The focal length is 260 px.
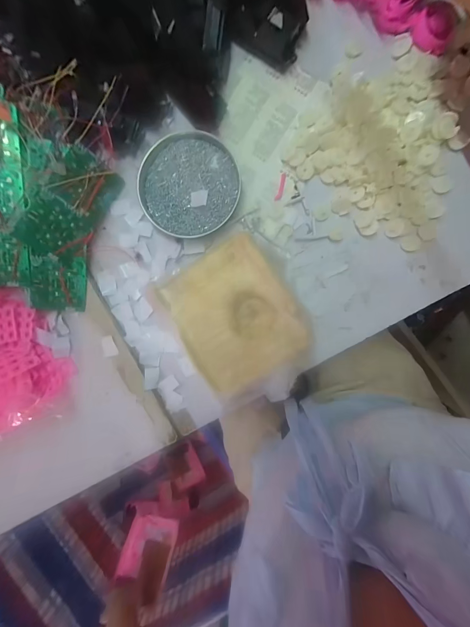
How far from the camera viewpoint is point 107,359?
0.376 meters

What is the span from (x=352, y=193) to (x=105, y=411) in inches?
18.40

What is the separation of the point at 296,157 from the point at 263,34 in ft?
0.479

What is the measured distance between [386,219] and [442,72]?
19.1 centimetres

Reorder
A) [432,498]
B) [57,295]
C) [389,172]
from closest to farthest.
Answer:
[432,498]
[389,172]
[57,295]

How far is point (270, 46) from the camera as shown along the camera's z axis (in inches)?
12.76

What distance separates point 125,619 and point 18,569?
0.638 m

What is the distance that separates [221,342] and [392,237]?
266mm

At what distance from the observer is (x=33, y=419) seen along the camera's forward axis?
34.3 centimetres

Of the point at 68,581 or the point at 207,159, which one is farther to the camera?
the point at 68,581

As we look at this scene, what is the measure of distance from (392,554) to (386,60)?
1.697 feet

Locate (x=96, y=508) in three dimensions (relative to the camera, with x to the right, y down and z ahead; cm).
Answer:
(-58.0, 81.7, 109.2)

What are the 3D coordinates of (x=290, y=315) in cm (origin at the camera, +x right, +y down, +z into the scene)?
(7.1, 0.3, 33.3)

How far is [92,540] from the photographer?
1.061m

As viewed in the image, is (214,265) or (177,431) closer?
(214,265)

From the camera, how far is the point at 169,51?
32.2 centimetres

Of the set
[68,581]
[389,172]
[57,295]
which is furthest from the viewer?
[68,581]

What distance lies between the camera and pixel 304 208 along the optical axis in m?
0.355

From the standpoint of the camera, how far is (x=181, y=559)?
35.71 inches

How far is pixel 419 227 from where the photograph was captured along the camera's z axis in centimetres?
34.1

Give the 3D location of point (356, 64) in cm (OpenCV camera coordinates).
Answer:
(15.7, -32.1, 33.5)

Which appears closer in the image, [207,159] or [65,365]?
[207,159]

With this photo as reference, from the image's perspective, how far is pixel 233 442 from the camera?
448mm
